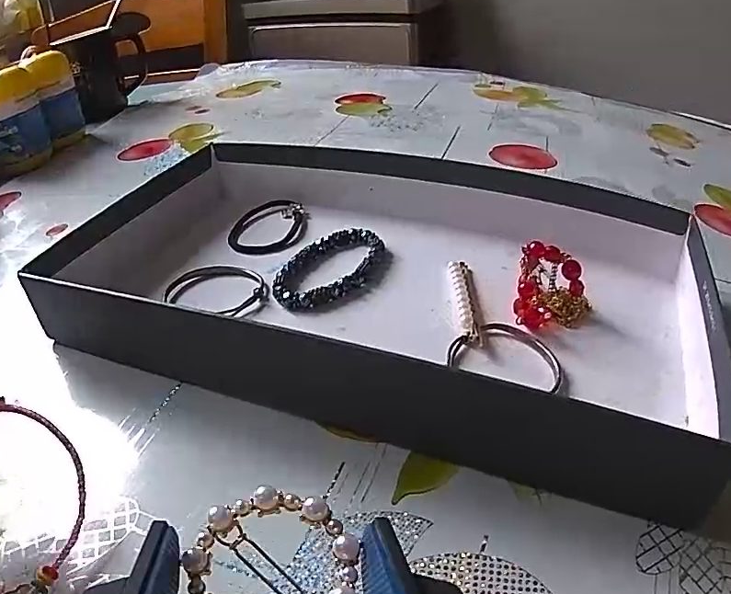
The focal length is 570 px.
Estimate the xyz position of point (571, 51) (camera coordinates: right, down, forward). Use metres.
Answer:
(0.547, -0.645, 1.305)

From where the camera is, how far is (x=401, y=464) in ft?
0.605

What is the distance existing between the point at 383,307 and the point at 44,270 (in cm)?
16.1

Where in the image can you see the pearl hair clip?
[272, 578]

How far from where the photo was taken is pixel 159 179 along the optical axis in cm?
31.0

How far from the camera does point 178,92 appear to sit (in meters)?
0.683

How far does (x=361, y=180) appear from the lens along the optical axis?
328 mm

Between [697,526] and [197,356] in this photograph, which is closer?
[697,526]

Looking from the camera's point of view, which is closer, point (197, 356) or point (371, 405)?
point (371, 405)

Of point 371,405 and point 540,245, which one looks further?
point 540,245

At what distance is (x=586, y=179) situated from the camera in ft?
1.305

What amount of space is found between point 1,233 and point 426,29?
1077mm

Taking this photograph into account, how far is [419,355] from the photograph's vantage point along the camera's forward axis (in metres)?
0.227

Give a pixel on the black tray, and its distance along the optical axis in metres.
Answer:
[363,385], 0.179 metres

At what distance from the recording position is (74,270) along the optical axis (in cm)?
25.8

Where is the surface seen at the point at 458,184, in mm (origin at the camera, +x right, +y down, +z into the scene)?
(52, -63, 307)

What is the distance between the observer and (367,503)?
0.171 meters

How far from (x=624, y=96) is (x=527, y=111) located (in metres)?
0.986

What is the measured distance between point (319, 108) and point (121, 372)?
16.01 inches
